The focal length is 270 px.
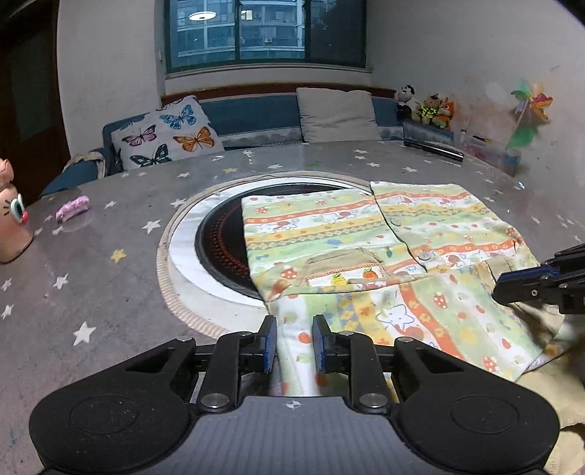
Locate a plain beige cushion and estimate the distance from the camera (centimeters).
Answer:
(336, 115), 169.7 centimeters

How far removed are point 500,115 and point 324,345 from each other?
200.1cm

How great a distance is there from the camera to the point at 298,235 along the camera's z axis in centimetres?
27.4

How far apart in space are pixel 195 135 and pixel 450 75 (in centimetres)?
190.3

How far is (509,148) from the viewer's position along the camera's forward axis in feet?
3.692

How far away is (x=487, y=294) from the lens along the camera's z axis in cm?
17.7

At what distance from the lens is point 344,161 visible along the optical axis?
47.6cm

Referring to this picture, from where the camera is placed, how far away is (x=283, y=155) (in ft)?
1.649

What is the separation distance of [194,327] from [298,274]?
91 mm

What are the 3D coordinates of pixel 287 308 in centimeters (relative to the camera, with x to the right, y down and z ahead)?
(-0.5, 3.3, 17.1)

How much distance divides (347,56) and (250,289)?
10.022 feet

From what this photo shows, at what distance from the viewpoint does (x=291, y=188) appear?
373 millimetres

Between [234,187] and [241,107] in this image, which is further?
[241,107]

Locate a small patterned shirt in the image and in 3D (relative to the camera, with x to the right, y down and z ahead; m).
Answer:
[395,255], at (0.093, 0.000, 0.242)

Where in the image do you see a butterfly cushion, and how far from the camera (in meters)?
(168, 135), 1.336 meters

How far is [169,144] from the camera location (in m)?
1.329

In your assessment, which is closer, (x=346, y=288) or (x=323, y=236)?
(x=346, y=288)

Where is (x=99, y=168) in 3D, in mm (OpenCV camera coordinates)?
(-1153, -514, 1233)

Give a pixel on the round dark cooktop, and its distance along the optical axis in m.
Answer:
(223,249), 0.262 m

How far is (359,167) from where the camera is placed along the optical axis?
45.1 centimetres

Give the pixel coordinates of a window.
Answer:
[266, 33]

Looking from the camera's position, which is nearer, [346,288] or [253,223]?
[346,288]

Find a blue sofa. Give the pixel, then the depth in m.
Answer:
[248, 117], 1.664 m
